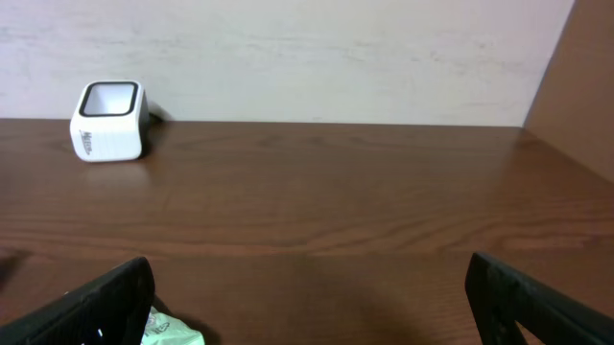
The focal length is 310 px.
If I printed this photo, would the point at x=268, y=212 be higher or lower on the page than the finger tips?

higher

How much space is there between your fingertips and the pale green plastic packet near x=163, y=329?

approximately 6.3 inches

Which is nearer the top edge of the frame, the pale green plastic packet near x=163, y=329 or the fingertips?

the fingertips

